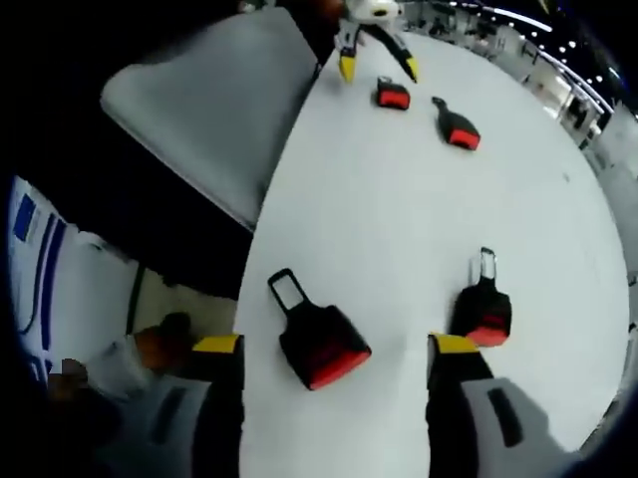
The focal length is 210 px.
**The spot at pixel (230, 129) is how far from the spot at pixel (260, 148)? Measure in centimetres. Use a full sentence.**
The distance from the spot at pixel (260, 148) to the spot at pixel (230, 129) is 5.2 centimetres.

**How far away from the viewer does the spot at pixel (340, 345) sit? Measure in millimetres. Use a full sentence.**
The spot at pixel (340, 345) sits 106 millimetres from the camera.

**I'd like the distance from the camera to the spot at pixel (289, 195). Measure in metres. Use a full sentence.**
The spot at pixel (289, 195) lies at roughly 0.200 metres from the camera.

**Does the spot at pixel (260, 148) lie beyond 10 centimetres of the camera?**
yes

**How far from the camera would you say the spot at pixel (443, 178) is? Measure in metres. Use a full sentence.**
The spot at pixel (443, 178) sits 0.203 metres from the camera.

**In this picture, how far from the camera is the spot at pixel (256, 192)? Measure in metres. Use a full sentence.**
The spot at pixel (256, 192) sits 0.214 metres from the camera.

